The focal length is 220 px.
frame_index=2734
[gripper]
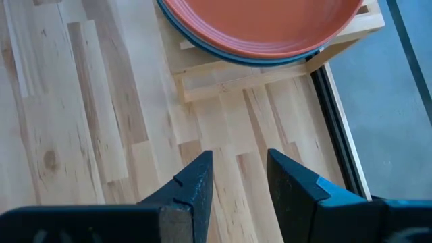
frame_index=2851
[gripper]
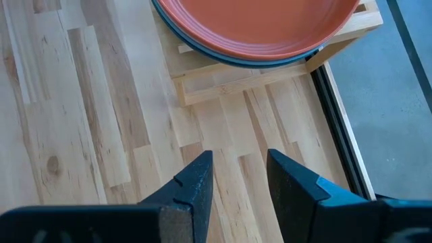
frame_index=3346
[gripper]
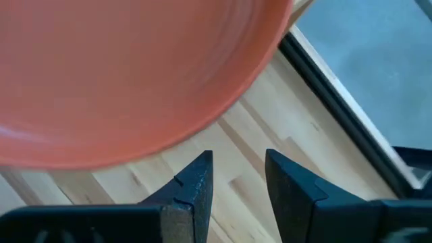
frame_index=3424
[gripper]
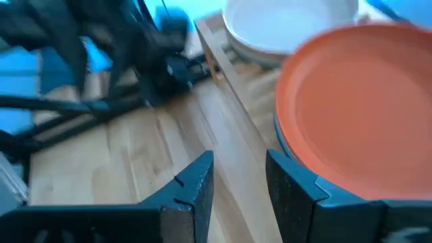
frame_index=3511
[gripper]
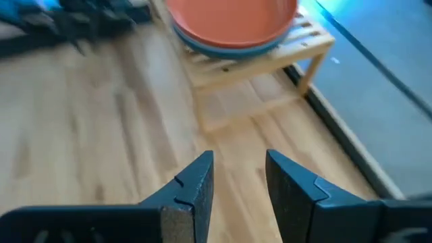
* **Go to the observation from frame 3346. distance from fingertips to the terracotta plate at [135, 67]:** 0.08 metres
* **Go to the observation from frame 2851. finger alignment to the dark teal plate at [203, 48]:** 0.02 metres left / 0.05 metres up
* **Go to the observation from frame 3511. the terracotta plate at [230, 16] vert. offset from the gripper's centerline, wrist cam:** 0.09 metres up
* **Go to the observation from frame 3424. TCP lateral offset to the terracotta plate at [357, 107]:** 0.13 metres right
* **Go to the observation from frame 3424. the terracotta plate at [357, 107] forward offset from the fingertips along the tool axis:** 0.12 metres
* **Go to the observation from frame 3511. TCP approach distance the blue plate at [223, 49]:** 0.21 metres
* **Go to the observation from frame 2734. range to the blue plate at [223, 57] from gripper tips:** 0.11 metres
